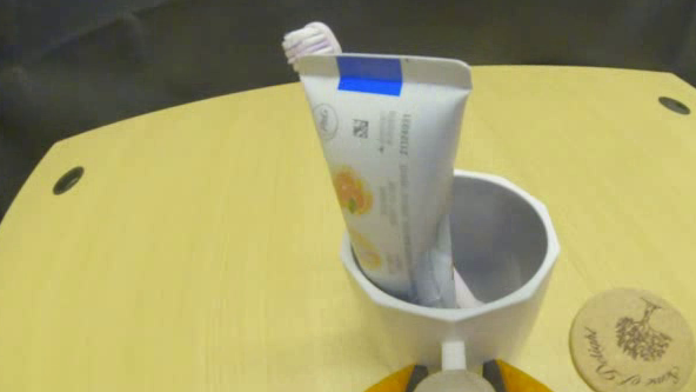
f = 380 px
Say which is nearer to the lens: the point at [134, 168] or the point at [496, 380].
the point at [496, 380]
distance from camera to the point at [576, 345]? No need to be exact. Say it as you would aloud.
eighteen centimetres
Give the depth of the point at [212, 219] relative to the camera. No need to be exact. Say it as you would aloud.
thirty-three centimetres
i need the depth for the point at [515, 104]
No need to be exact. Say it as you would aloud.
forty-four centimetres
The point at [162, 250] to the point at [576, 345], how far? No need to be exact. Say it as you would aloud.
thirty-four centimetres
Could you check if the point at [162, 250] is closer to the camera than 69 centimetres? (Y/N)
Y
